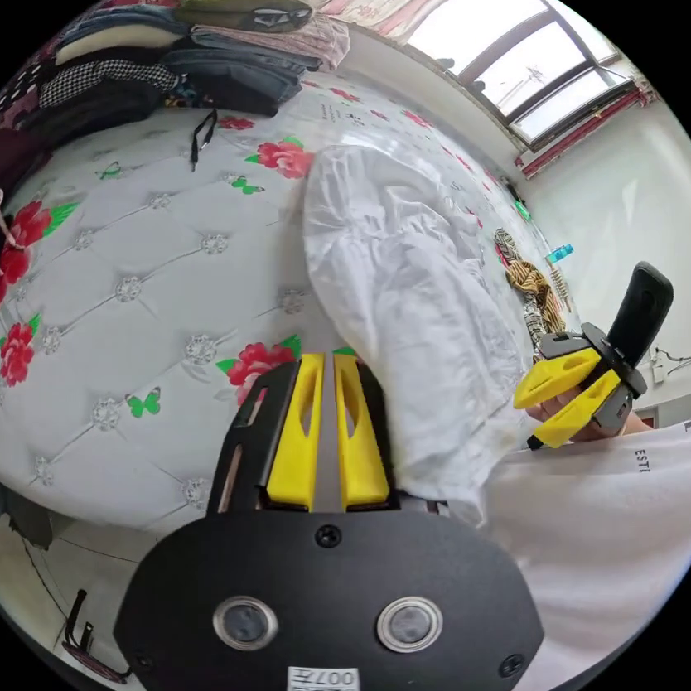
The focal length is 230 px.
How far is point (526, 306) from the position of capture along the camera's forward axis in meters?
0.71

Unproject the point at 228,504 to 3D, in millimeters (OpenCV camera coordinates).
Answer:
(-34, 46, 52)

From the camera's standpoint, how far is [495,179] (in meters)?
1.50

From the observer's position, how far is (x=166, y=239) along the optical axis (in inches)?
9.27

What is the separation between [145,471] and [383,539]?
24.9 cm

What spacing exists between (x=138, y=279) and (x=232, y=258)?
12.5 cm

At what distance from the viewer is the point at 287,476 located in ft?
0.20

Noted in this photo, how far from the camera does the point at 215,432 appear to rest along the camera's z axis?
0.675 feet

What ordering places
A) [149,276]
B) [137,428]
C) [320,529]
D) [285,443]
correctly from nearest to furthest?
[320,529] < [285,443] < [137,428] < [149,276]

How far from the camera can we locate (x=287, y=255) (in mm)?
312

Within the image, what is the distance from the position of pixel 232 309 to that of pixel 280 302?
6.1 centimetres

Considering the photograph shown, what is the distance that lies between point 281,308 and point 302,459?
24.2cm

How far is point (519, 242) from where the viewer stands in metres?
1.03

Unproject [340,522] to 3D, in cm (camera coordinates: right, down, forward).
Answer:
(-0.1, 4.3, 4.7)

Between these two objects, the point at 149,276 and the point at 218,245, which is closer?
the point at 149,276

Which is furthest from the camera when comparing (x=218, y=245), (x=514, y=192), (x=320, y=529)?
(x=514, y=192)

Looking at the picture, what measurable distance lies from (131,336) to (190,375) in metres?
0.09

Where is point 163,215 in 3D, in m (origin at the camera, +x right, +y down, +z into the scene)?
(-0.255, -0.189, 0.240)

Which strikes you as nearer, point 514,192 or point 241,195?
point 241,195

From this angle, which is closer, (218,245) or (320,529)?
(320,529)

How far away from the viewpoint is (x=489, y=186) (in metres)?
1.18

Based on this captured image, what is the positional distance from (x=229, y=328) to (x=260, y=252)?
0.12m

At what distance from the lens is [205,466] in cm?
18.8
